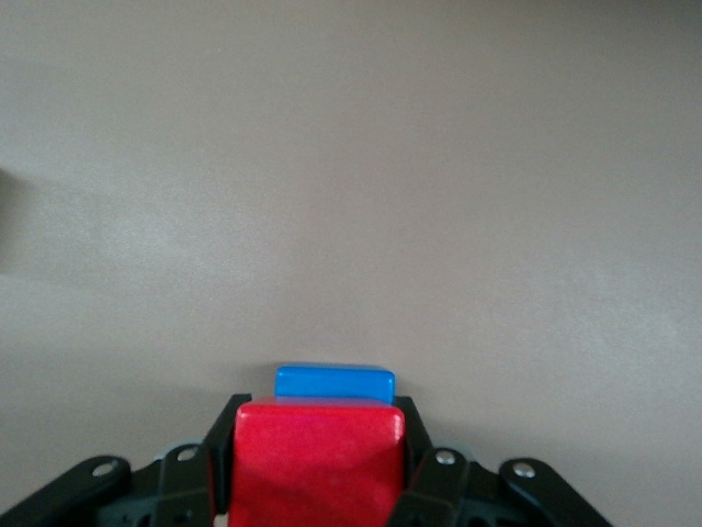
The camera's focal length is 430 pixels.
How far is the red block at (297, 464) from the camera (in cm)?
12.6
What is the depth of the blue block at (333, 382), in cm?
17.7
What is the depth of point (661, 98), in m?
0.259
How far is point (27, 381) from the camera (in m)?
0.210
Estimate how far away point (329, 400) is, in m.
0.154
